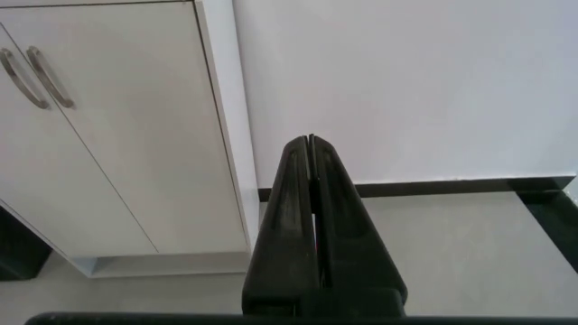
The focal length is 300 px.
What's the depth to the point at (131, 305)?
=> Roughly 33.6 inches
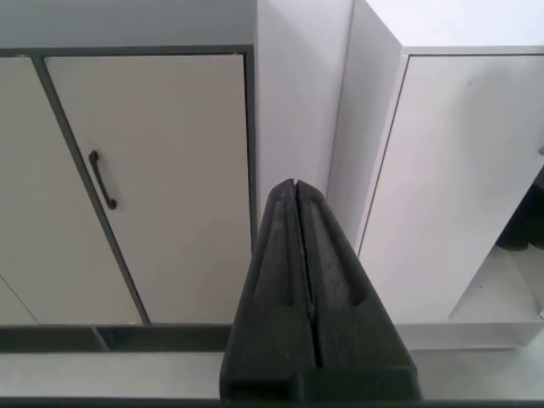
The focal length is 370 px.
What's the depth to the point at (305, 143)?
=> Roughly 34.2 inches
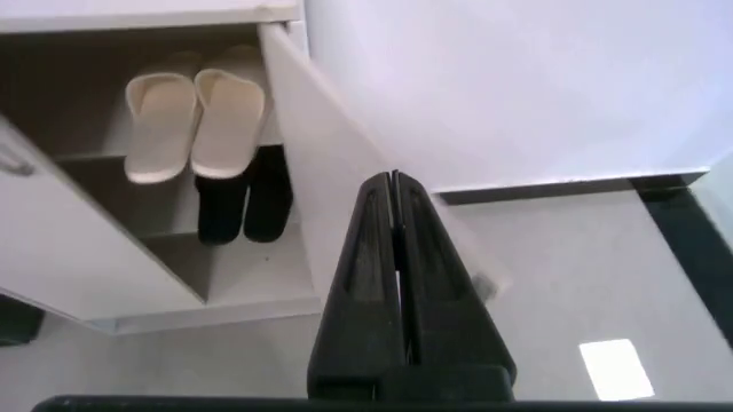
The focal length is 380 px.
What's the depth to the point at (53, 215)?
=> Roughly 19.6 inches
